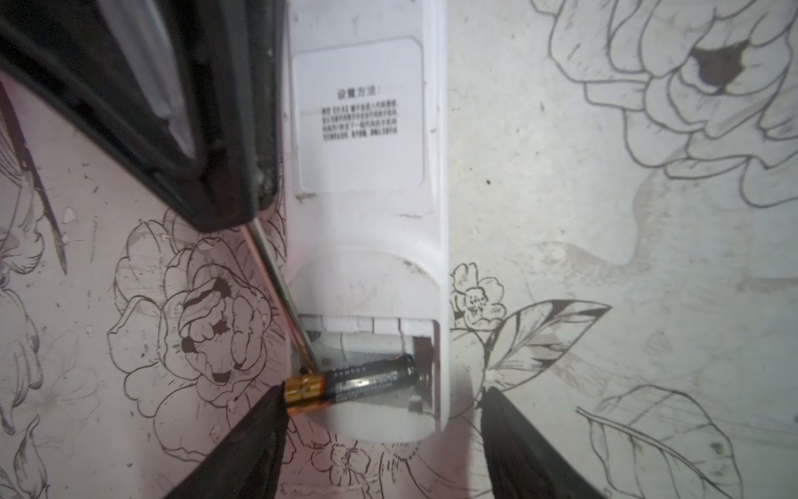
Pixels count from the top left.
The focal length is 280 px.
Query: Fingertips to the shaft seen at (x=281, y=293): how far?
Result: Approximately 49 mm
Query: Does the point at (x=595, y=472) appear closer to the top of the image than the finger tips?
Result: No
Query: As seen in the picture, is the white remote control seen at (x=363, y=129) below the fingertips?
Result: No
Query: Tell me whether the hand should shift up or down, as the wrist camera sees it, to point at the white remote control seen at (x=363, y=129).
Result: Up
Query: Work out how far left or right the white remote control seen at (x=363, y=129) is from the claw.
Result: Left by 5 mm
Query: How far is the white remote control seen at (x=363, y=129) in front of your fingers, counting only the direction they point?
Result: Approximately 30 mm
